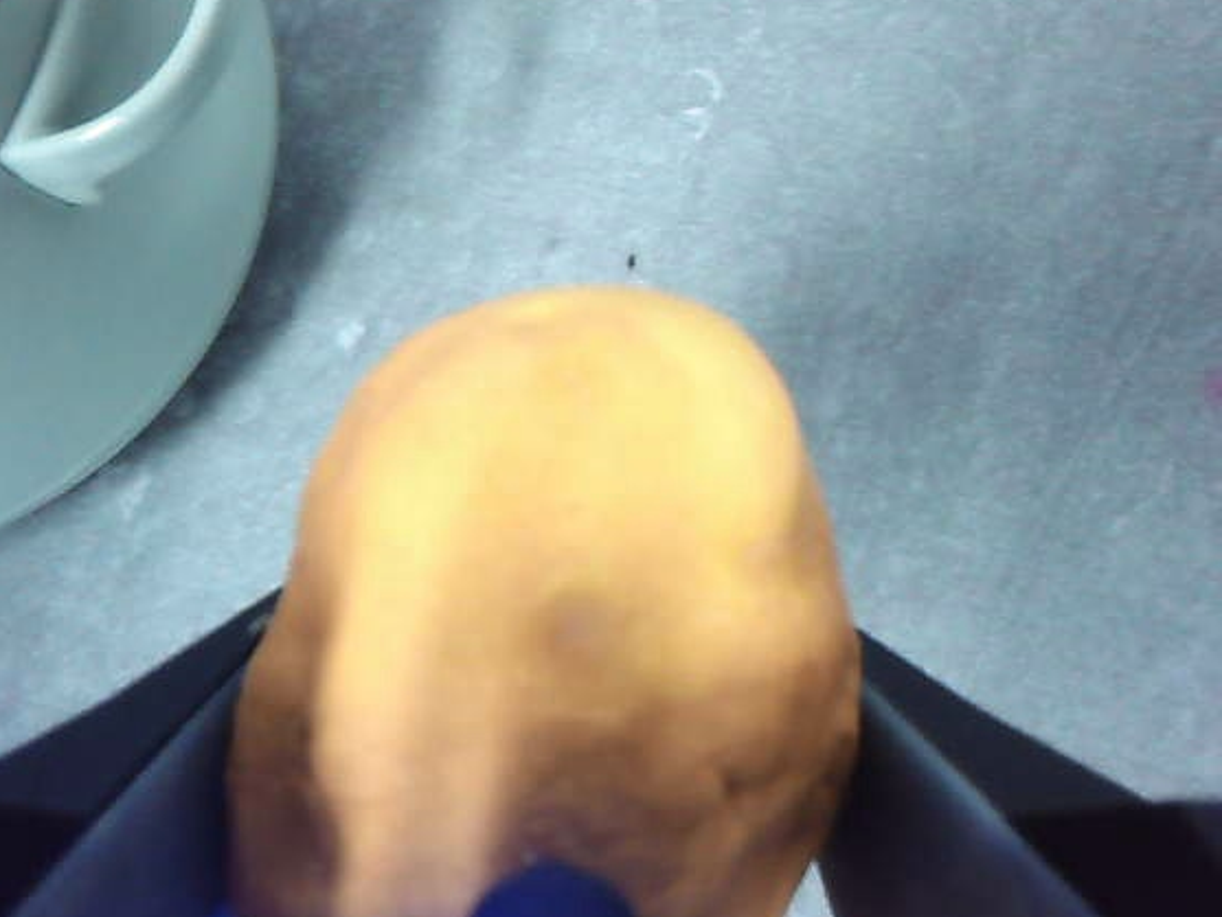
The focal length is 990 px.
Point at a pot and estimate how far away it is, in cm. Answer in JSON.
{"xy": [40, 317], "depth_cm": 21.7}
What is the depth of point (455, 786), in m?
0.076
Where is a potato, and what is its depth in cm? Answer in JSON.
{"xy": [553, 624], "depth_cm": 7.8}
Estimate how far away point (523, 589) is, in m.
0.079
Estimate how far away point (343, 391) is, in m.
0.298
